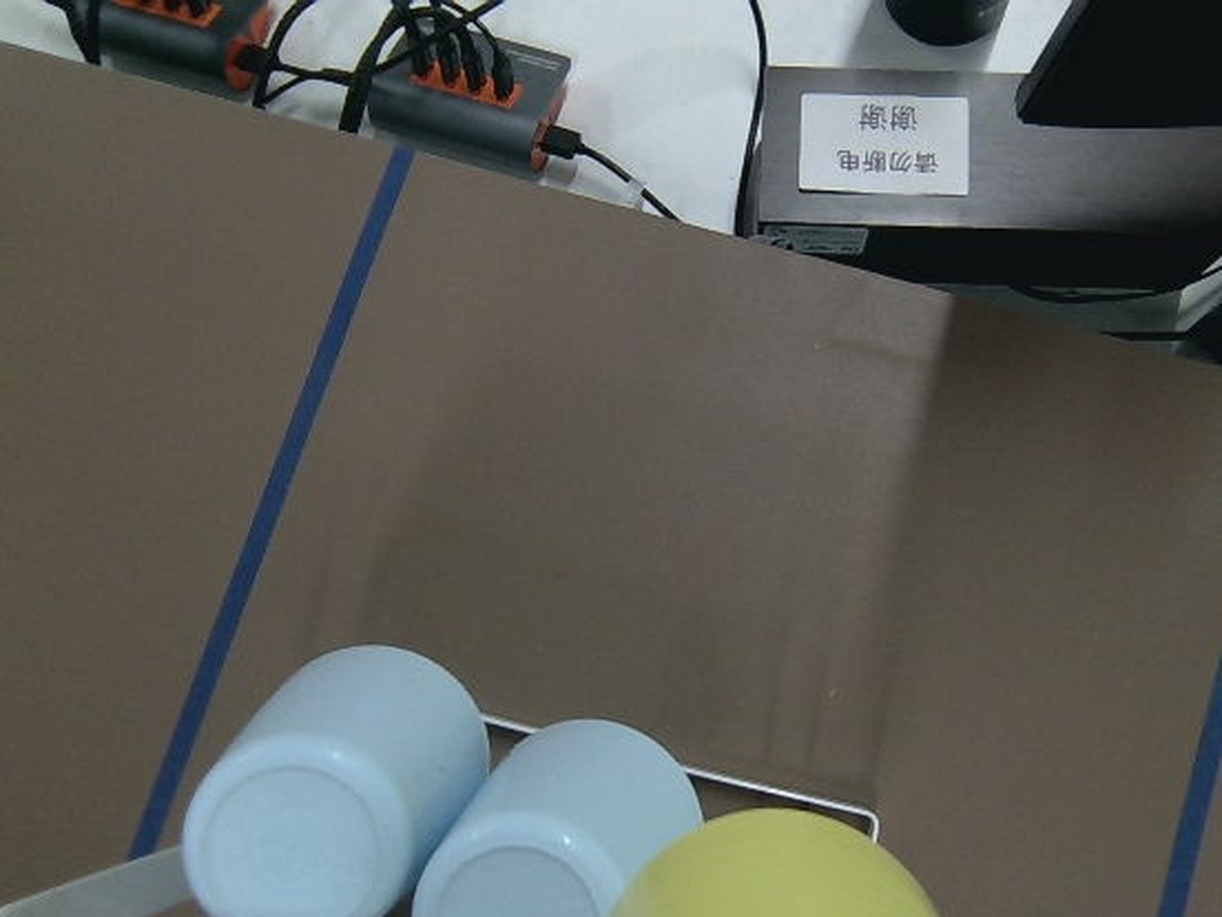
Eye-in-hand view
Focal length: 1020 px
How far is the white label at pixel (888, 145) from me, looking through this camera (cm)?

48.7cm

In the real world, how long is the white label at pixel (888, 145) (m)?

0.079m

